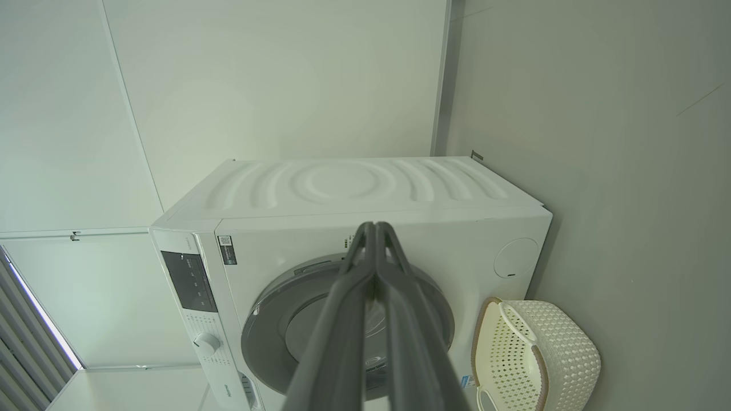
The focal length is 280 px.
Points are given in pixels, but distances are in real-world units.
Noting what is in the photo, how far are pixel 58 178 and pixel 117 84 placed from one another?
1.516ft

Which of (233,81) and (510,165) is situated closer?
(510,165)

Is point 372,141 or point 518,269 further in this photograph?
point 372,141

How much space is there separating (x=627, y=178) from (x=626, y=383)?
34.0 cm

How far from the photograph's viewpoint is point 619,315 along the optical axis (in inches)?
17.98

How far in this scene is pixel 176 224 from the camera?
524 mm

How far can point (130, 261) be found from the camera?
1.208 metres

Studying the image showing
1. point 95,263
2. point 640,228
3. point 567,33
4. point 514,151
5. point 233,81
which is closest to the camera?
point 640,228

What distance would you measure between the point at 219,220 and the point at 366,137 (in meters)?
0.711

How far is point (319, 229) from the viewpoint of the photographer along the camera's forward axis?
536 mm

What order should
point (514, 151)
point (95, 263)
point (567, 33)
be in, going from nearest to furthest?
point (567, 33)
point (514, 151)
point (95, 263)

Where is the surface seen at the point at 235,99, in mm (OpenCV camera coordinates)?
(-464, -463, 992)

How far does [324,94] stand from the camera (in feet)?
3.336

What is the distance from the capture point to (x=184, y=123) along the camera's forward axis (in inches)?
39.53

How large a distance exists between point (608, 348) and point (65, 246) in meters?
1.849

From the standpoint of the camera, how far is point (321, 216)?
58.0 cm

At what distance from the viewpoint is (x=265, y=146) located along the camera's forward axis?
3.509 feet

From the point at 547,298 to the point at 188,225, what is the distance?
77.0 centimetres

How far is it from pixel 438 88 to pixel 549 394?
103.7cm

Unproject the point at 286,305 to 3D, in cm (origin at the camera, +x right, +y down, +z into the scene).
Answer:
(-16.0, 16.0, 57.2)

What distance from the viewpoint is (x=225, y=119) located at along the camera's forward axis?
3.331 ft

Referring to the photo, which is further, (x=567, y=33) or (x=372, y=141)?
(x=372, y=141)

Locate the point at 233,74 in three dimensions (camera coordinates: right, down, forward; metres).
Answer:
(-0.456, -0.534, 0.958)
